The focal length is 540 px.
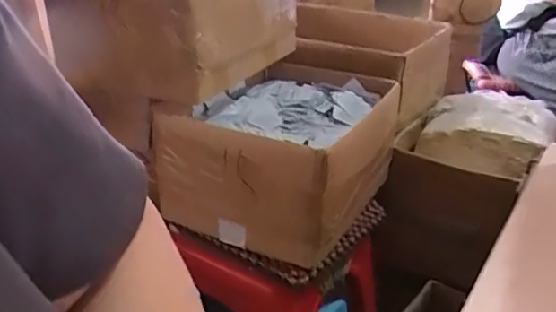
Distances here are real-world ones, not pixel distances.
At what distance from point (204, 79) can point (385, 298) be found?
0.577 m

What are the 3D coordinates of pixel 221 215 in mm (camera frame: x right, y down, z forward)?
(-85, 89, 805)

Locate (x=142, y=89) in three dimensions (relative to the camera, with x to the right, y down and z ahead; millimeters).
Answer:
(-204, -100, 814)

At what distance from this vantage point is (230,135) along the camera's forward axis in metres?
0.760

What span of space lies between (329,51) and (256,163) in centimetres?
52.9

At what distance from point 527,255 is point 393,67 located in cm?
49.5

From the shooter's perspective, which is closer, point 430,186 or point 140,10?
point 140,10

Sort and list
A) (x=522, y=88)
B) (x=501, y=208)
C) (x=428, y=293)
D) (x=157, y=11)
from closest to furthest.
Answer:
(x=157, y=11), (x=501, y=208), (x=428, y=293), (x=522, y=88)

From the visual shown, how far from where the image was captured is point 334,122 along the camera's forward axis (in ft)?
2.962

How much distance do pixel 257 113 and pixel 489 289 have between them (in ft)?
1.690

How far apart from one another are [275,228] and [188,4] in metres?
0.328

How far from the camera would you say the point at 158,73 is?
0.786 m

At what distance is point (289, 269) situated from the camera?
781 millimetres

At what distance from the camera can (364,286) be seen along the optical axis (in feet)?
3.212

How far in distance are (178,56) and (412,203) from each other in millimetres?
453

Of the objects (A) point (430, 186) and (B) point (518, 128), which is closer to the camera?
(A) point (430, 186)

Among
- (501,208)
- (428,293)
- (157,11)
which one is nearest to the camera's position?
(157,11)

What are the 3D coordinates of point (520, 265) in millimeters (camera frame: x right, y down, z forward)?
(238, 108, 533)

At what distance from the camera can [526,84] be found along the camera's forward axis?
4.830ft

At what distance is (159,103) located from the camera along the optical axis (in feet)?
2.692

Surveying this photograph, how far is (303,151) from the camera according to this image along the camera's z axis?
0.704m

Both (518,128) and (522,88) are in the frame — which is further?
(522,88)

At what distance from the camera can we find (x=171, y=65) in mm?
771
